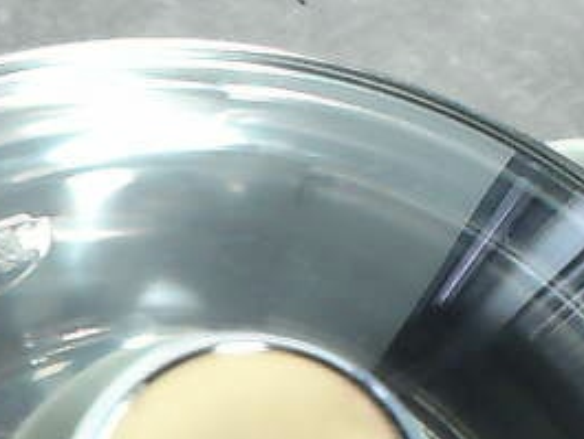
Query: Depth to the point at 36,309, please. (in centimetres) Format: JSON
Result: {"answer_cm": 22.6}
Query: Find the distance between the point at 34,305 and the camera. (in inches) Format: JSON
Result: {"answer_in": 8.9}
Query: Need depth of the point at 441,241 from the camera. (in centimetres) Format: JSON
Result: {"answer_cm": 23.3}
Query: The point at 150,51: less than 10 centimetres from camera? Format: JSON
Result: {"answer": false}
